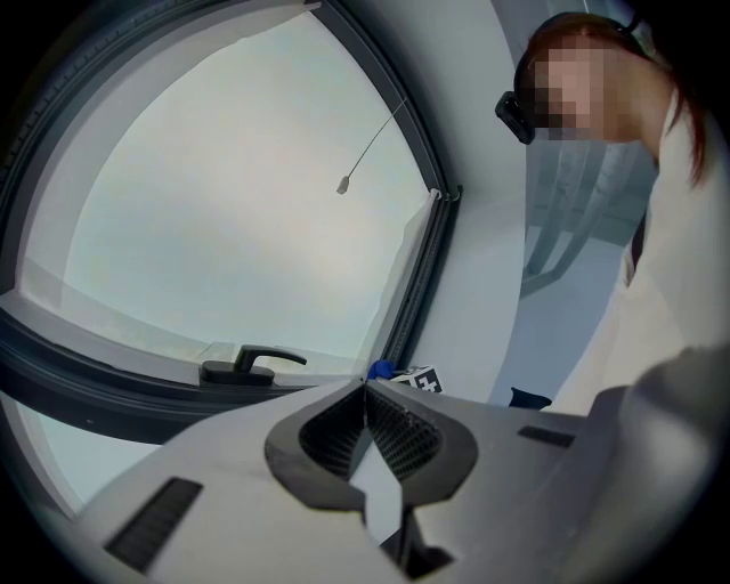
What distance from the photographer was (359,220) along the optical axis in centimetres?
38.1

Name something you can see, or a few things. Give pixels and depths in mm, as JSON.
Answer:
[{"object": "black lever handle", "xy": [246, 367], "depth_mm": 226}, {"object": "cloth", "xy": [383, 370], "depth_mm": 457}]

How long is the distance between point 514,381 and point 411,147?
1.64m

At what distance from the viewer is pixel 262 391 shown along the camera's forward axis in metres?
0.24

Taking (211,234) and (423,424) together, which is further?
(211,234)

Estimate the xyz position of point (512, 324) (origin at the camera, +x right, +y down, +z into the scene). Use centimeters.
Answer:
(41.6, 8.4, 39.0)

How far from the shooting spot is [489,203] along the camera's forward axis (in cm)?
53.5

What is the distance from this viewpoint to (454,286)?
52.2cm

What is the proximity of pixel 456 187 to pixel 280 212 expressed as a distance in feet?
2.12

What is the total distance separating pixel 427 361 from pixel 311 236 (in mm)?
465

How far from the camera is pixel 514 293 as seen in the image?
410mm

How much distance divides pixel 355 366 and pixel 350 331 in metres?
0.13

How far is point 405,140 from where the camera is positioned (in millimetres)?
434

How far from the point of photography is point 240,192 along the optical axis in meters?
0.20

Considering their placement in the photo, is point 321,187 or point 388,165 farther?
point 388,165

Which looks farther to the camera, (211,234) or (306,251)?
(306,251)

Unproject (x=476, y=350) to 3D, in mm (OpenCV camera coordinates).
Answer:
(318, 160, 424)

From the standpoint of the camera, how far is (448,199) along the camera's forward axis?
0.58 meters
